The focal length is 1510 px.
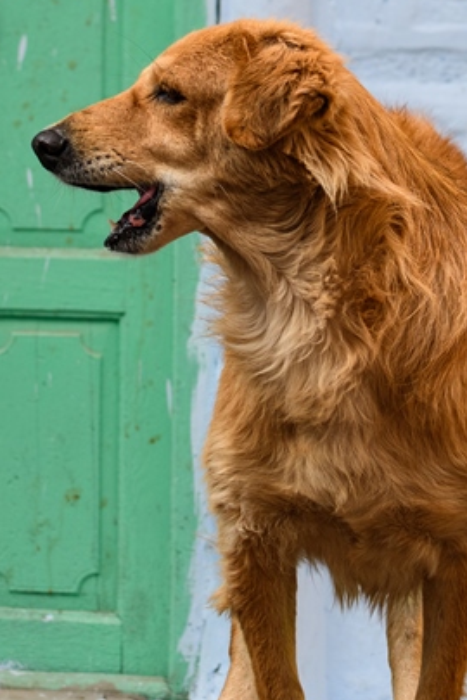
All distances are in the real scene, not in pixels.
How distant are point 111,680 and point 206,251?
2.14 metres

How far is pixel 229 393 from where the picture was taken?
2.58 meters

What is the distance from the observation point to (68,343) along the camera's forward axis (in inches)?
174

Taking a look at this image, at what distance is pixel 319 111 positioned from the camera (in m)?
2.32

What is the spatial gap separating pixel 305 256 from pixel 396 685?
1.10 m

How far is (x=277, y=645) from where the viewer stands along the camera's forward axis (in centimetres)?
254

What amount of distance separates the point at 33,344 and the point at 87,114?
202 centimetres

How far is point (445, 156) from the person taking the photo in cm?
280

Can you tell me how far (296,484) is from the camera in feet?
7.92

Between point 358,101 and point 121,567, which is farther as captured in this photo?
point 121,567

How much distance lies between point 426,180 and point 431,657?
30.8 inches

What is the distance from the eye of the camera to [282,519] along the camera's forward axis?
248cm

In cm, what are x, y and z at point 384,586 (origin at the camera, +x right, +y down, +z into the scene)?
(26, 40, 256)

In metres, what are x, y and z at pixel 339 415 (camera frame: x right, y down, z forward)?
(0.17, 0.10, 2.38)

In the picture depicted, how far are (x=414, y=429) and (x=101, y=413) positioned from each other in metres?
2.16

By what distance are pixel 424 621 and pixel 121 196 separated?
209 cm

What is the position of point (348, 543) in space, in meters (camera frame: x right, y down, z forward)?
(0.19, 0.32, 2.49)

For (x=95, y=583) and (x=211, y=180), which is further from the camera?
(x=95, y=583)

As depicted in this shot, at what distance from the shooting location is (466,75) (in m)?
4.12

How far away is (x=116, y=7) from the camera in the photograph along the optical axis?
172 inches
